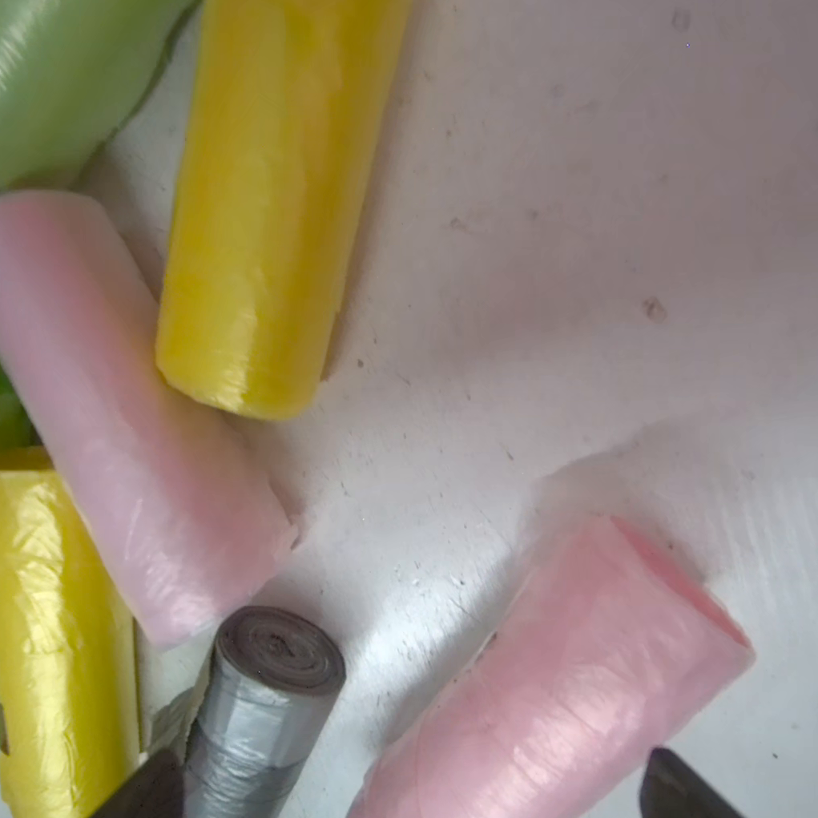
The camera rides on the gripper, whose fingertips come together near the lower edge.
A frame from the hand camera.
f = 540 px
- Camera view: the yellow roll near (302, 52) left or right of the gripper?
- left
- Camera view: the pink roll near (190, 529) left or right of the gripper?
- left
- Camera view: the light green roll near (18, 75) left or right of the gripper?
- left
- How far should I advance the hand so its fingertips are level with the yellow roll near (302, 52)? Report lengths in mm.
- roughly 100 mm
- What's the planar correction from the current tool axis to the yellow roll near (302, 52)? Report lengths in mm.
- left by 29 mm, up by 115 mm
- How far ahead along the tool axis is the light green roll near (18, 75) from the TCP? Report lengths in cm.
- roughly 12.5 cm
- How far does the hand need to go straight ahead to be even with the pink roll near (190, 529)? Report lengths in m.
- roughly 0.077 m
